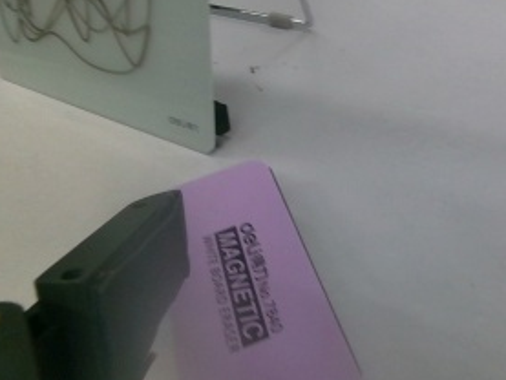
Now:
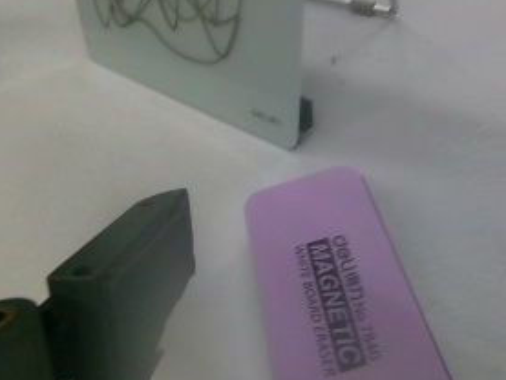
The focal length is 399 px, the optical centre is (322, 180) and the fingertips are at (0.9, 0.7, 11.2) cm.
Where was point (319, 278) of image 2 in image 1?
[226, 264]
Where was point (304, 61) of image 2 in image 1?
[217, 68]
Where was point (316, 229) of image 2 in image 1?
[225, 219]
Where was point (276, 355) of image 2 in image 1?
[182, 338]
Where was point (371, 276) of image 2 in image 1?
[275, 257]
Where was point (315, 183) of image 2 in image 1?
[226, 178]
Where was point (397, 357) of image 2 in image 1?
[299, 328]
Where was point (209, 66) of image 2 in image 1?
[123, 76]
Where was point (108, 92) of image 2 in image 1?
[21, 108]
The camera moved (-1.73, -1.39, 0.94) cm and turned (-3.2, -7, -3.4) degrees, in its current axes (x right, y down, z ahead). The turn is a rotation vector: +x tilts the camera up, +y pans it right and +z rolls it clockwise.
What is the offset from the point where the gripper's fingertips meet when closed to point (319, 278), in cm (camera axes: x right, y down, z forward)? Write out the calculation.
Same point in image 1: (226, 264)
Lens distortion: small
With the camera's turn undone = (226, 264) rotated by (3.2, 7, 3.4) degrees = (273, 235)
Shift in x = 273 - 319 = -46 px
Pixels from centre = 273 - 322 = -49 px
Depth = (focal length · move right - pixels from centre · move ahead) / shift = (399 · (-1.73) - (-49) · 0.94) / (-46) = (-690.27 - (-46.06)) / (-46) = -644.21 / (-46) = 14.0 cm
Right of the camera = (x - centre x) · depth / focal length = (319 - 322) · 14.0 / 399 = -0.1 cm
Down from the camera = (y - centre y) · depth / focal length = (278 - 180) · 14.0 / 399 = 3.4 cm
From the fingertips = (right, down, depth) - fingertips = (-0.1, 3.4, 14.0) - (0.9, 0.7, 11.2) = (-1.0, 2.7, 2.8) cm
If I closed now, would that point be between the fingertips? no
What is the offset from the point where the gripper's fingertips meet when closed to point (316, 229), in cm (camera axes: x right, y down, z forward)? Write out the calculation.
Same point in image 1: (225, 219)
Lens distortion: small
With the camera's turn undone = (225, 219) rotated by (3.2, 7, 3.4) degrees = (274, 192)
Shift in x = 274 - 316 = -42 px
Pixels from centre = 274 - 322 = -48 px
Depth = (focal length · move right - pixels from centre · move ahead) / shift = (399 · (-1.73) - (-48) · 0.94) / (-42) = (-690.27 - (-45.12)) / (-42) = -645.15 / (-42) = 15.4 cm
Right of the camera = (x - centre x) · depth / focal length = (316 - 322) · 15.4 / 399 = -0.2 cm
Down from the camera = (y - centre y) · depth / focal length = (229 - 180) · 15.4 / 399 = 1.9 cm
From the fingertips = (right, down, depth) - fingertips = (-0.2, 1.9, 15.4) - (0.9, 0.7, 11.2) = (-1.1, 1.2, 4.2) cm
If I closed now, would that point be between the fingertips? no
